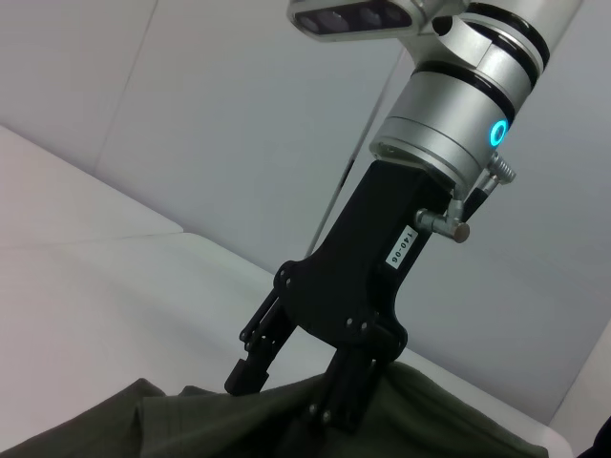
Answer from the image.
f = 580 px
Question: Let me know the depth of the point at <336, 159>.
A) 807 mm
B) 466 mm
Answer: A) 807 mm

Question: How far is the point at <218, 319> from where the picture was taken?
A) 4144 mm
B) 599 mm
C) 1141 mm
D) 2174 mm
Answer: B) 599 mm

Question: As seen in the photo, which lies farther from the camera: the point at <400, 292> or the point at <599, 46>?
A) the point at <400, 292>
B) the point at <599, 46>
Answer: A) the point at <400, 292>

